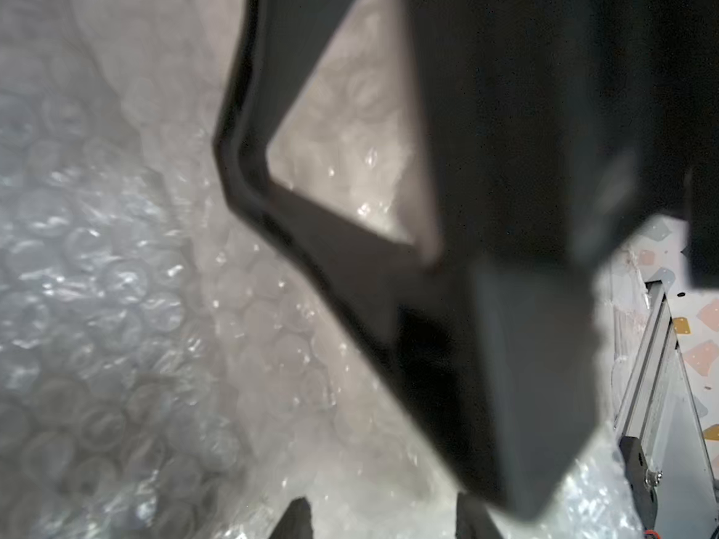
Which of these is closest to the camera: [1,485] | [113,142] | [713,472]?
[1,485]

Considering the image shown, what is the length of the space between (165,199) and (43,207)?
2.6cm

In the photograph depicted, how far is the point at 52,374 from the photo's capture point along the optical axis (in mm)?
96

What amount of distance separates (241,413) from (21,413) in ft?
0.158

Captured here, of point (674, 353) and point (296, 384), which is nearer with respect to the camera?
point (296, 384)

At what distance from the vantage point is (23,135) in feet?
0.325

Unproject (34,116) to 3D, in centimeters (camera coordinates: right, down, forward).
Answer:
(-7.3, -3.3, 10.1)

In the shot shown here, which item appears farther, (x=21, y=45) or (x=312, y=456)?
(x=312, y=456)

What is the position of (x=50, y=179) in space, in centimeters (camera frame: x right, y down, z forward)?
(-7.0, -1.9, 10.1)

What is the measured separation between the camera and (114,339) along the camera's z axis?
0.341 ft

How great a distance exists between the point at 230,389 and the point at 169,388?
16 mm

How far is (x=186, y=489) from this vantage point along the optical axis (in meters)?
0.109

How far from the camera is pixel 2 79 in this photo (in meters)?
0.098

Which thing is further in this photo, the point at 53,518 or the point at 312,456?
the point at 312,456

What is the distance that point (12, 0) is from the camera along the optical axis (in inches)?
3.98

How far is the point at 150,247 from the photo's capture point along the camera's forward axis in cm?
11.2

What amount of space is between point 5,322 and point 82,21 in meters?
0.071

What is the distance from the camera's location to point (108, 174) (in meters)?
0.109

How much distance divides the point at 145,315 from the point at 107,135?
0.043 meters

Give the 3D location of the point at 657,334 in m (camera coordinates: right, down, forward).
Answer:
(0.306, 0.062, 0.399)

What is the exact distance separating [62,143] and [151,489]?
80 mm

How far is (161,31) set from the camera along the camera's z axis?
0.122 m

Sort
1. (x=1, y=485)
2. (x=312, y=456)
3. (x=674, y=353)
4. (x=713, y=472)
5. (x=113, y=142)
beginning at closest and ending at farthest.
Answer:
(x=1, y=485) → (x=113, y=142) → (x=312, y=456) → (x=674, y=353) → (x=713, y=472)
